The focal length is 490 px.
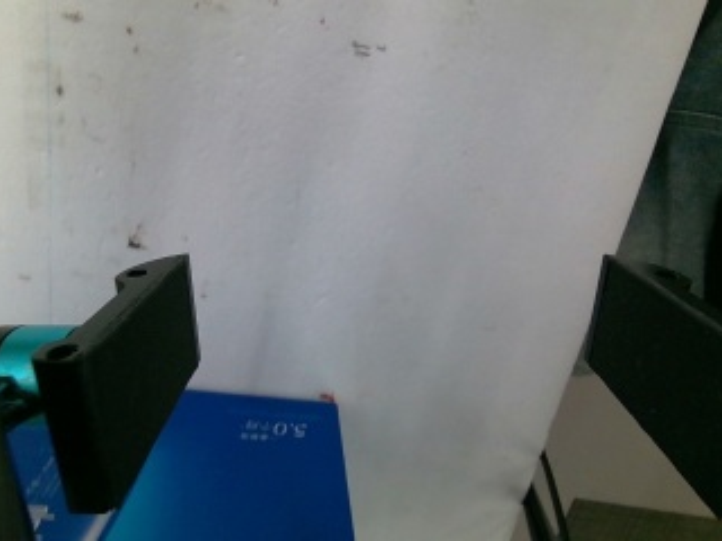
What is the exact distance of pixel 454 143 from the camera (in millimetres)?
246

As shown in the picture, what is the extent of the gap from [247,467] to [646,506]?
145.7 centimetres

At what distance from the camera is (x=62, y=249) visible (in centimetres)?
23.7

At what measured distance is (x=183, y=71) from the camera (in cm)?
21.8

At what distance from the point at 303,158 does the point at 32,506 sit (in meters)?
0.181

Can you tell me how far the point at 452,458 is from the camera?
12.28 inches

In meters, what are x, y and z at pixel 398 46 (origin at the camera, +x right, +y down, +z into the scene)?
(0.017, -0.104, 0.227)

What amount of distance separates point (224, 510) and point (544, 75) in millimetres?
246

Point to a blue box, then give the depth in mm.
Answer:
(244, 463), 225 mm

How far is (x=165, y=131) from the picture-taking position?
22.6cm

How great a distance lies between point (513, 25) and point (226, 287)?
0.190m

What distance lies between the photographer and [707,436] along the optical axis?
0.075m

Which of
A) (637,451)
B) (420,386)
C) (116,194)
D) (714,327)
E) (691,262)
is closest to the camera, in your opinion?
(714,327)

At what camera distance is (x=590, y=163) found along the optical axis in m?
0.259

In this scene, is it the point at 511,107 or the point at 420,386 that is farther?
the point at 420,386

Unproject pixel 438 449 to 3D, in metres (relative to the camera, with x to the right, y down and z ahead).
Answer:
(0.049, 0.113, 0.308)

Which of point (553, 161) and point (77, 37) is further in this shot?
point (553, 161)

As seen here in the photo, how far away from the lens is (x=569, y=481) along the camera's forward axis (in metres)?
1.244
